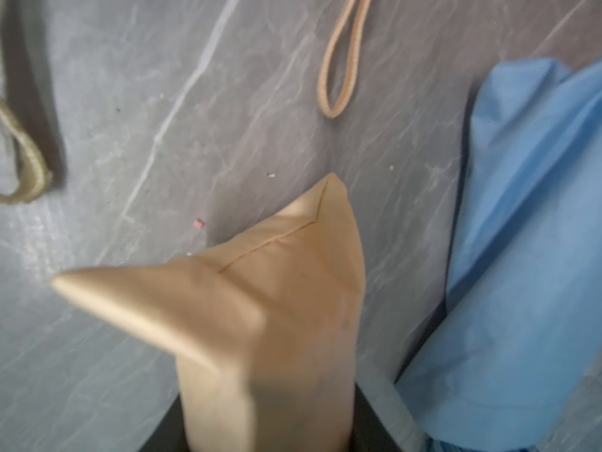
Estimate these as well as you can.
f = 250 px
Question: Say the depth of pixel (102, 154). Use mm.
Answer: approximately 73 millimeters

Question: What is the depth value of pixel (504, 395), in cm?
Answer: approximately 12.2 centimeters

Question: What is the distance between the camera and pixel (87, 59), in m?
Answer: approximately 0.066 meters

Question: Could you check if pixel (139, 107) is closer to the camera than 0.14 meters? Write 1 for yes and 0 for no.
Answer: 1

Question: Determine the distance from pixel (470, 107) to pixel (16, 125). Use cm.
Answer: approximately 16.7 centimeters

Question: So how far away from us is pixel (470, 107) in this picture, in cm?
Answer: approximately 12.2 centimeters

